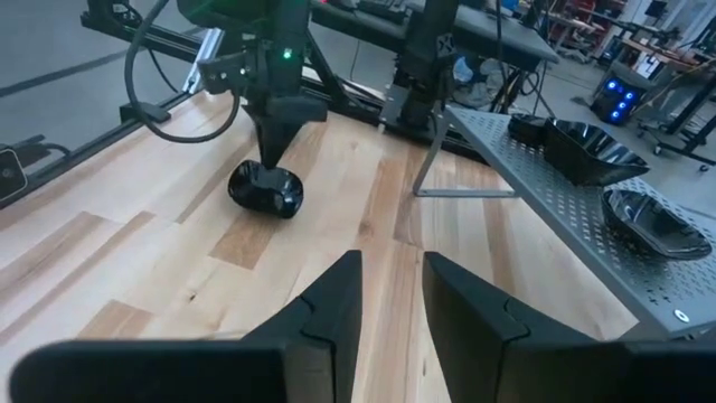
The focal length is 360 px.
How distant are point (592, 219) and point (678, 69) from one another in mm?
5072

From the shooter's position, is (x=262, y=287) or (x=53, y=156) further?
(x=53, y=156)

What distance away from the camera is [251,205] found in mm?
412

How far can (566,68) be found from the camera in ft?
15.145

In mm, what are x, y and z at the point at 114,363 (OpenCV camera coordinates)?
(-24, 16, 36)

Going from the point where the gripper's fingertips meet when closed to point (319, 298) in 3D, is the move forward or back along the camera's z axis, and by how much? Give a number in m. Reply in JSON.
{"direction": "back", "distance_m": 0.035}

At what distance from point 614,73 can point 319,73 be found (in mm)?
4979

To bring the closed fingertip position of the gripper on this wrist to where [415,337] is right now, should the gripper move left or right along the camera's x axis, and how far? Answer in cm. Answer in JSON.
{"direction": "right", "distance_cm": 4.4}

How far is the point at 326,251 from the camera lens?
1.325ft

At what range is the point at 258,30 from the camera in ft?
1.222

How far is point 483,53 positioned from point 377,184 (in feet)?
2.517

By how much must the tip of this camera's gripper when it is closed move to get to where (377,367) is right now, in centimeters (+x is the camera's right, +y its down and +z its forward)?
(0.6, 12.0, 20.2)

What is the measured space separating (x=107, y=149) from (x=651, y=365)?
1.732 feet

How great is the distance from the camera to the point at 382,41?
113.9 centimetres

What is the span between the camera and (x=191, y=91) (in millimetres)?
599

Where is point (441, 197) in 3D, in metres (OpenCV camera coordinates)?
(0.126, -0.013, 0.554)

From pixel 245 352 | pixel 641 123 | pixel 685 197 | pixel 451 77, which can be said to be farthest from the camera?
pixel 641 123

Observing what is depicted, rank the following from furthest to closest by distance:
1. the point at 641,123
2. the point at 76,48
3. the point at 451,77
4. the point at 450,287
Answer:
the point at 641,123 → the point at 76,48 → the point at 451,77 → the point at 450,287

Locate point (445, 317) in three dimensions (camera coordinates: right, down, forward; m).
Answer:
(0.021, 0.026, 0.085)

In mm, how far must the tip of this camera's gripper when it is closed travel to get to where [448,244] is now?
377

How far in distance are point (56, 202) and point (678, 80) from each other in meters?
5.410

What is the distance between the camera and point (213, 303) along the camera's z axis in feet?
1.043

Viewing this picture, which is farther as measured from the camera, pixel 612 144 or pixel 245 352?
pixel 612 144

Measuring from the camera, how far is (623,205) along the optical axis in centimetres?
33.3

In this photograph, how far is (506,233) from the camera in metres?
0.524

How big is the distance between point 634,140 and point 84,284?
5.176m
